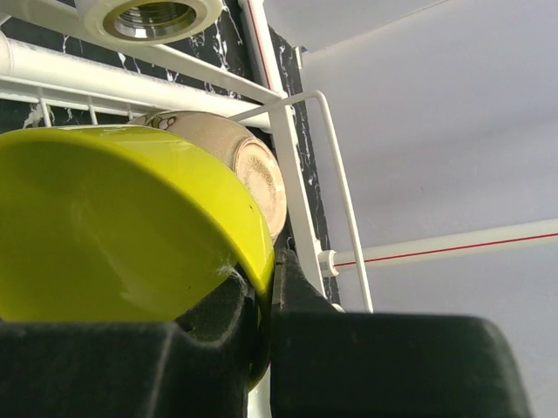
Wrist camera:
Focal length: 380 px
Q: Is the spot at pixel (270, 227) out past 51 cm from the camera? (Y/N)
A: N
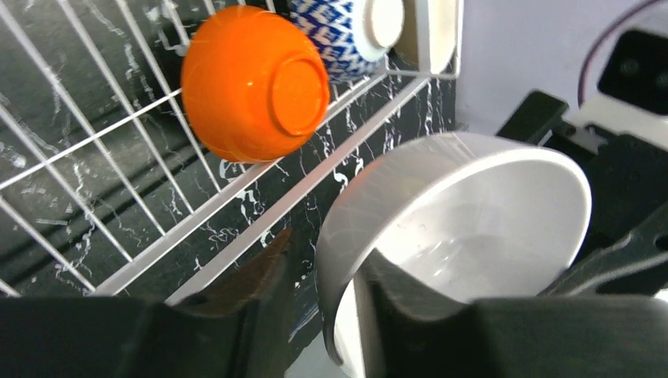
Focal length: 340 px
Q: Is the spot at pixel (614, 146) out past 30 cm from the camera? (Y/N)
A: N
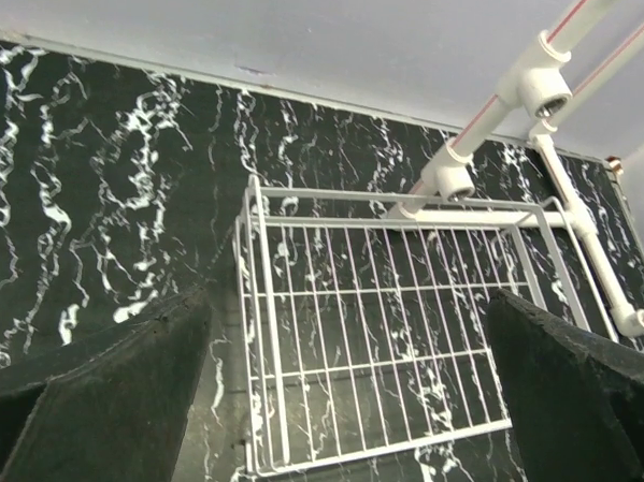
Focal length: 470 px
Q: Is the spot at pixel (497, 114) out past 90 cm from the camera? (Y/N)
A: N
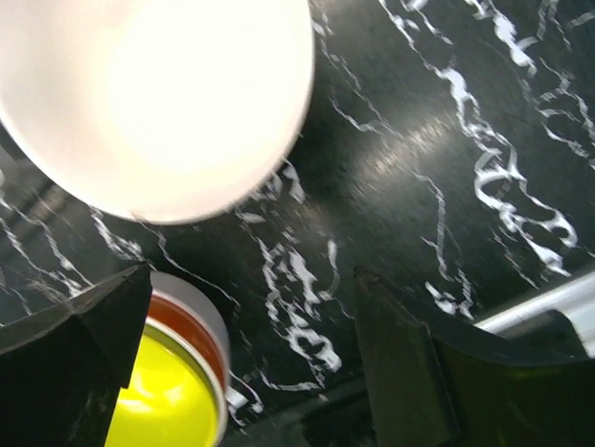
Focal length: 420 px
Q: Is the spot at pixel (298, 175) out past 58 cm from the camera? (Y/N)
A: N
